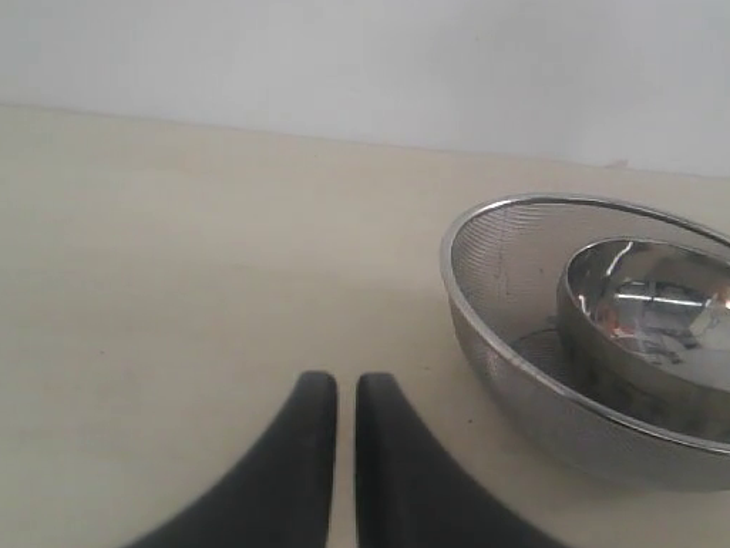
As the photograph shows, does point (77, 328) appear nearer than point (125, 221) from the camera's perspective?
Yes

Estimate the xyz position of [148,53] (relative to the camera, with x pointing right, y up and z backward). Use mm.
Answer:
(-196, 200, -633)

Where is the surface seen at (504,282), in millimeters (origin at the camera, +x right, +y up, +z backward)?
(77, -5, -387)

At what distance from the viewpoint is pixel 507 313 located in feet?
1.270

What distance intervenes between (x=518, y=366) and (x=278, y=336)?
0.158 metres

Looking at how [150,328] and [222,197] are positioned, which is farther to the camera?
[222,197]

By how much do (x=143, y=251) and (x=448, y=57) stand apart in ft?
1.152

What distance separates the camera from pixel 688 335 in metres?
0.344

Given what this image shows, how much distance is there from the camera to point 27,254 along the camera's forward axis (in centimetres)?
43.5

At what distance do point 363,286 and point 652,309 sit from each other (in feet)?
0.556

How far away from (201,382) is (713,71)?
57.5 cm

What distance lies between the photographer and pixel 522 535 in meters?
0.065

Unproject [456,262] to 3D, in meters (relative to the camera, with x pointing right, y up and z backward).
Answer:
(0.045, 0.006, -0.347)

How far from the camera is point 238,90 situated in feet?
2.160

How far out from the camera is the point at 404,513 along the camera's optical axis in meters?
0.071

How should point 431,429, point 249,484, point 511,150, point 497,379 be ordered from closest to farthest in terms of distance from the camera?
point 249,484
point 497,379
point 431,429
point 511,150

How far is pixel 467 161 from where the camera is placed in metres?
0.660

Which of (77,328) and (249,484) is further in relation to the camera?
(77,328)

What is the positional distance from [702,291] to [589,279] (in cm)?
5.5

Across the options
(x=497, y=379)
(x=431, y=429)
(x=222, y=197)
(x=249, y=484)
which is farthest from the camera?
(x=222, y=197)

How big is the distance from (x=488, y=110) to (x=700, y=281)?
0.368 metres

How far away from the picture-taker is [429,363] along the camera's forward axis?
385 millimetres

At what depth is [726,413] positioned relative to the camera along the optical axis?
27.9cm
